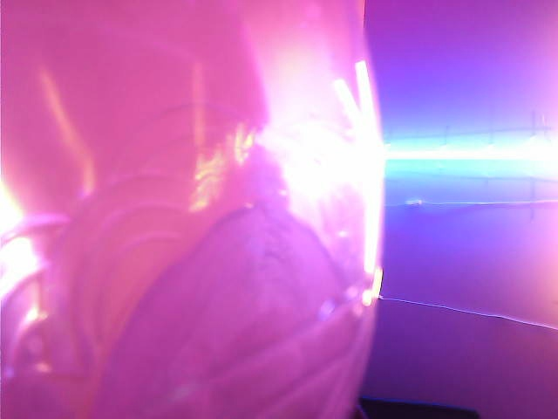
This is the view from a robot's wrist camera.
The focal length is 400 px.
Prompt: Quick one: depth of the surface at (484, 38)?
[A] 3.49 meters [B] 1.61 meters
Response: [B]

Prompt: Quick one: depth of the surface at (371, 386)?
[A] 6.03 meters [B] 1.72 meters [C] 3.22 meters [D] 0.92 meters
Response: [B]

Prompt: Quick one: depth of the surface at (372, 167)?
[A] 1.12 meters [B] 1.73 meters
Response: [B]

